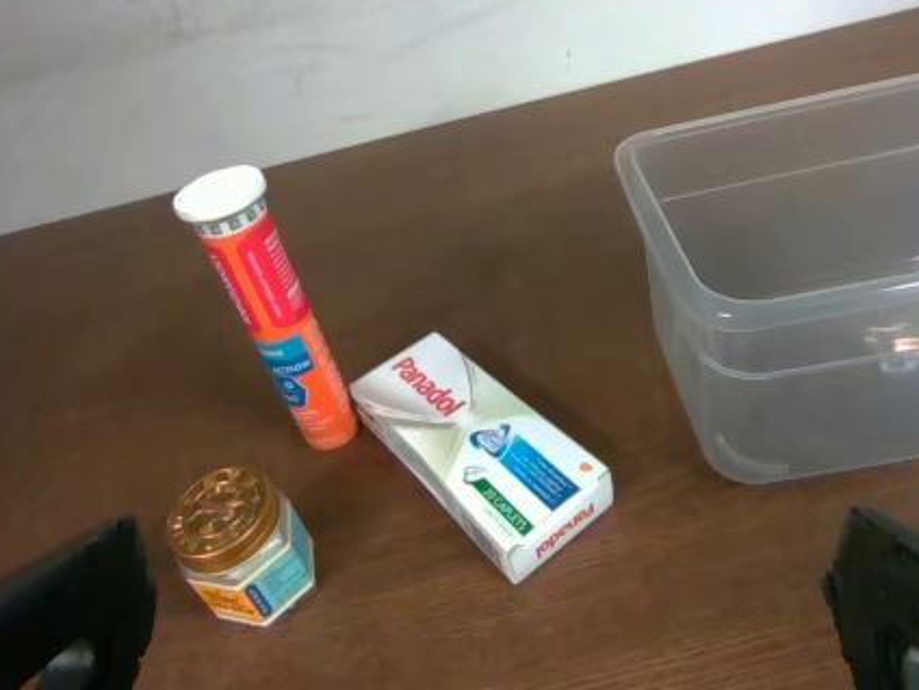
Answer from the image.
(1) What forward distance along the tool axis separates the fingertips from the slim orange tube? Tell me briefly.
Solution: 183 mm in the pointing direction.
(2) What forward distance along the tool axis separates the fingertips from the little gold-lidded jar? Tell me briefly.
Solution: 109 mm in the pointing direction.
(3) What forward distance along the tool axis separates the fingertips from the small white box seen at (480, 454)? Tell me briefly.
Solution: 154 mm in the pointing direction.
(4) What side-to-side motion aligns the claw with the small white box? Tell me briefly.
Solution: From here, 7 mm left.
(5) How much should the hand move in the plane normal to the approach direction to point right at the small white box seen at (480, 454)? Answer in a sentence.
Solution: It's 7 mm left and 105 mm down in the gripper's frame.
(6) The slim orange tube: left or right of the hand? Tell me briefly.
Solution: Left.
